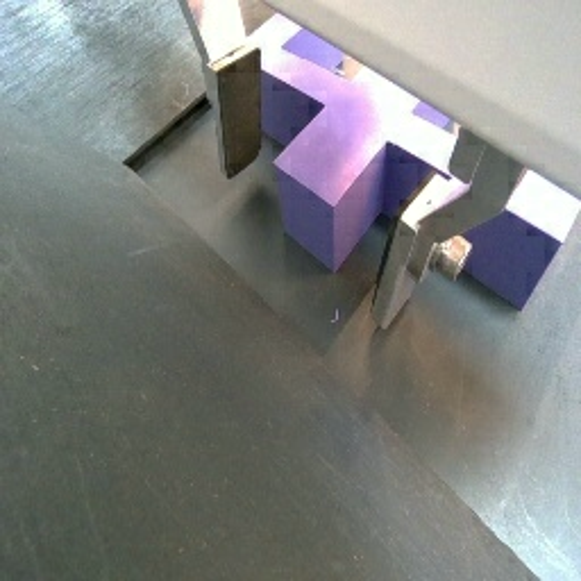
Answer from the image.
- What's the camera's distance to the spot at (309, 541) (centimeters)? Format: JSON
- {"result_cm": 6.1}
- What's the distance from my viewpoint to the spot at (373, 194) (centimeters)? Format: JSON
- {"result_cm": 14.6}
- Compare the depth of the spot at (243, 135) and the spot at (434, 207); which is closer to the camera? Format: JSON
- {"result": "spot at (434, 207)"}
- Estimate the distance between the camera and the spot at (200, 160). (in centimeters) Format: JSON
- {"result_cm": 19.1}
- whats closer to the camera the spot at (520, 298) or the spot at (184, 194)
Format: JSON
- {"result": "spot at (520, 298)"}
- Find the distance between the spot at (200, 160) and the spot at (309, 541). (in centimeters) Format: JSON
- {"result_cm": 16.3}
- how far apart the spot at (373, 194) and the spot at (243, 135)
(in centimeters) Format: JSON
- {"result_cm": 6.2}
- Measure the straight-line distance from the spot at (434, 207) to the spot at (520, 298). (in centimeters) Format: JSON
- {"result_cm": 5.3}
